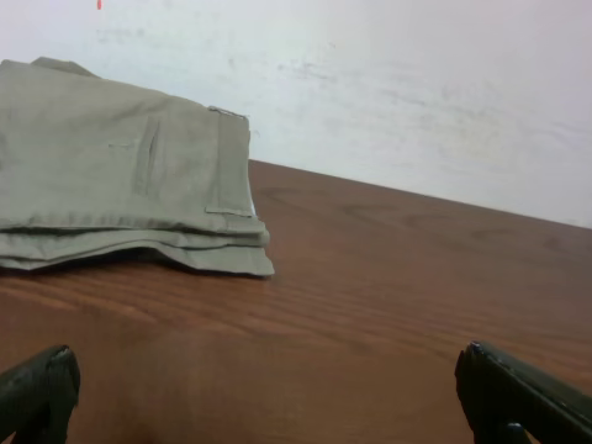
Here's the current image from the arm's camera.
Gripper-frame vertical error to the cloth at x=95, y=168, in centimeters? Move 4.0 cm down.
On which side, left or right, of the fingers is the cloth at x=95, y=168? Easy: left.
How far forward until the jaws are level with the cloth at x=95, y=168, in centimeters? Approximately 26.8 cm.
